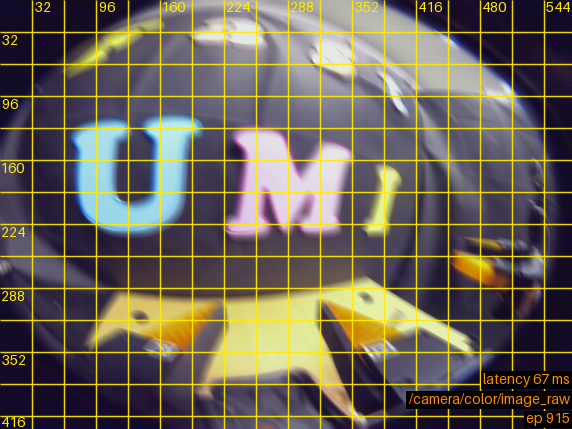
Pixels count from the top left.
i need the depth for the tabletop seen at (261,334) The depth is 45.0 cm.
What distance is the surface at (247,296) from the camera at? About 58.8 cm from the camera.
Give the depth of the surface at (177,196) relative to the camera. Depth: 40.3 cm.
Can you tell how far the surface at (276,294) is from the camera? Estimated at 63.4 cm.
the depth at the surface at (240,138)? The depth is 41.9 cm.
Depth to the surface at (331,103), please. Somewhere near 50.2 cm.
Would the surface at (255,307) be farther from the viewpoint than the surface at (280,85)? yep
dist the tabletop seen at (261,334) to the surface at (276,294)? Around 19.8 cm.
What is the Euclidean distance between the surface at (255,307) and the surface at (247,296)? Straight line: 5.3 cm.
